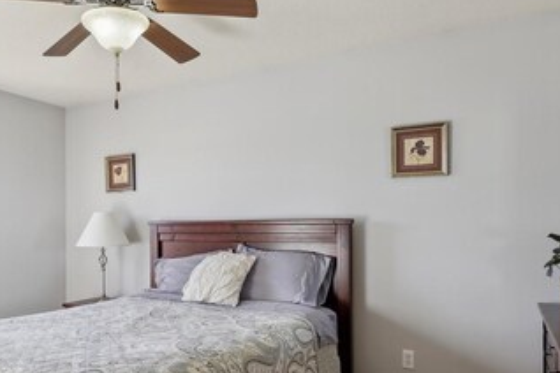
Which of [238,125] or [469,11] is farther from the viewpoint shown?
[238,125]

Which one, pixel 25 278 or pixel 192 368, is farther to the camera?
pixel 25 278

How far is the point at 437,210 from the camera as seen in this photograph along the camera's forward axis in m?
3.23

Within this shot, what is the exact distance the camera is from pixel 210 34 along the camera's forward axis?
3084mm

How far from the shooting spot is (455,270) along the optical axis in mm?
3158

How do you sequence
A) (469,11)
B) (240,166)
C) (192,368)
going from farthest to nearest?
1. (240,166)
2. (469,11)
3. (192,368)

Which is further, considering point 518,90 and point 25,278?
point 25,278

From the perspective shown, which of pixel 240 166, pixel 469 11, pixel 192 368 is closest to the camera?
pixel 192 368

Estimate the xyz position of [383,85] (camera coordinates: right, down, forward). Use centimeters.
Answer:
(64, -64, 343)

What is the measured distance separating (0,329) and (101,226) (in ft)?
6.06

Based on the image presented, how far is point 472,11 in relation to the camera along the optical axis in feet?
9.94

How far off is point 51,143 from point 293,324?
3155 millimetres

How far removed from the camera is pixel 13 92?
412 cm

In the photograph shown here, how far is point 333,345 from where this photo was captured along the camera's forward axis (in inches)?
118

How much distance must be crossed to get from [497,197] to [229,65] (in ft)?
6.47

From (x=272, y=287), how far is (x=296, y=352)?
732 mm

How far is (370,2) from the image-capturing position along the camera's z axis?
282cm

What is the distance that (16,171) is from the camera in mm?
4134

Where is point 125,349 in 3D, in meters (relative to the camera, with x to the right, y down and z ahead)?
(-0.65, 0.68, 1.94)

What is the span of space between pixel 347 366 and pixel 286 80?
2.05 meters

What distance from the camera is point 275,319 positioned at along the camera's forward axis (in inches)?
105

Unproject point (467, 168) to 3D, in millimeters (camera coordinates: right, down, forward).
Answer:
(1086, -92, 3181)

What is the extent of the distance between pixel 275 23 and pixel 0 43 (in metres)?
1.74
